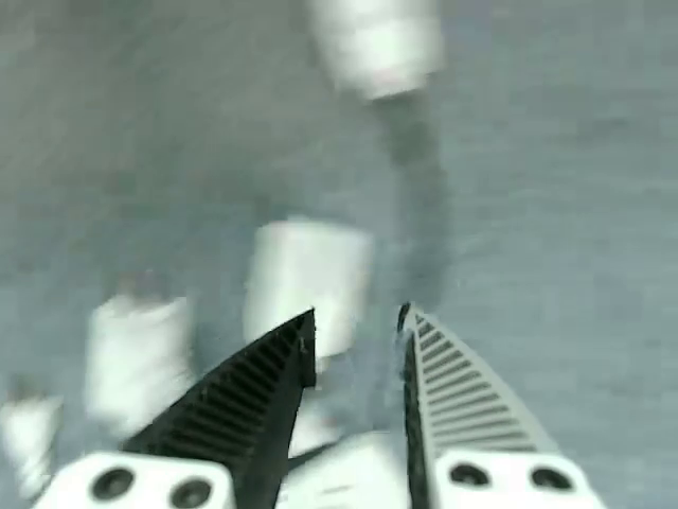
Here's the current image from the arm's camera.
Guess how far point (604, 222) is from the lens. Answer in centimeters. Round it.

17 cm

Point (74, 160) vs point (565, 309): is the first one farther from the camera? Answer yes or no.

yes

Distance from camera: which is greater, point (617, 204) or point (468, 376)?

point (617, 204)

I'm wondering how far point (565, 309) is from point (74, 160). Answer in centimeters. Round it.

21 cm

Of the two, point (588, 152) and point (275, 357), which is closest to the camera?

point (275, 357)

How far off is point (275, 357) from point (617, 204)? Answer in centimeters. Round it.

13 cm

